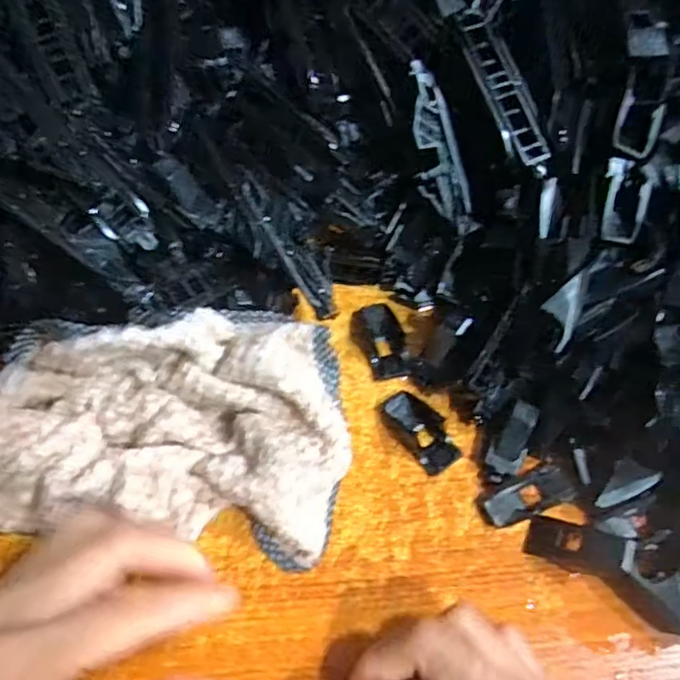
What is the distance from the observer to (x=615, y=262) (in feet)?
0.96

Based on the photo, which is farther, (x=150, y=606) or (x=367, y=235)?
(x=367, y=235)

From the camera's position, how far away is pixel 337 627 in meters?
0.26

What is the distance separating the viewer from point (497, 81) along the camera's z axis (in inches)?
10.98

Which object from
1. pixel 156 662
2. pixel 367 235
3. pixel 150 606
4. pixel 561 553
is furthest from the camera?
pixel 367 235

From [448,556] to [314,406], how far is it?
8.8cm

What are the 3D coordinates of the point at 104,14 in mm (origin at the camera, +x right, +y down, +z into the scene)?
(-104, -144, 276)

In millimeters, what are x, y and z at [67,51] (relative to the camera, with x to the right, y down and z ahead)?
(-121, -128, 277)

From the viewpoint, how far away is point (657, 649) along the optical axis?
260 mm

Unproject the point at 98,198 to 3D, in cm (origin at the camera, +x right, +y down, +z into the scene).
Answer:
(-10.3, -6.0, 26.6)

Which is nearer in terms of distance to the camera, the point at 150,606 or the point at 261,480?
the point at 150,606

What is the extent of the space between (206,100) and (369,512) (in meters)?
0.20

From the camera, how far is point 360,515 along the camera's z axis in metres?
0.28

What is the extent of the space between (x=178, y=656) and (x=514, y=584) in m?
0.14

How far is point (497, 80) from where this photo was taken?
27.9cm

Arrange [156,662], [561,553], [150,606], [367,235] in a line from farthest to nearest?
1. [367,235]
2. [561,553]
3. [156,662]
4. [150,606]

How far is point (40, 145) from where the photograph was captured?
254 millimetres

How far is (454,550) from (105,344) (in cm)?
17.8

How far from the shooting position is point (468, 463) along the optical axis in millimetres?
293

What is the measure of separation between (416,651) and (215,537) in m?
0.10

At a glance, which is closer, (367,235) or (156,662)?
(156,662)

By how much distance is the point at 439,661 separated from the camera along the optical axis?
0.713 feet

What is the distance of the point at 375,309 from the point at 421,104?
102 millimetres
